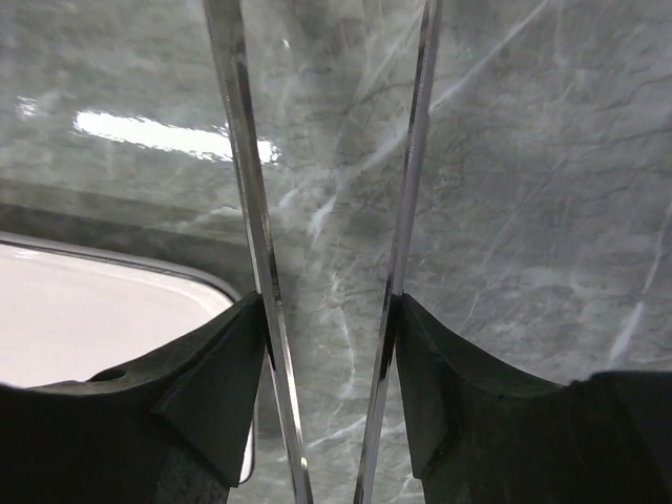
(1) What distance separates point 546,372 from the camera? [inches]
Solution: 7.8 inches from the camera.
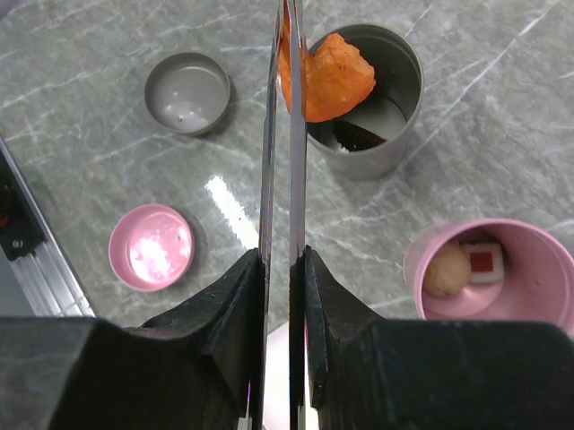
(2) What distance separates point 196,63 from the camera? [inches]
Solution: 18.6 inches from the camera.
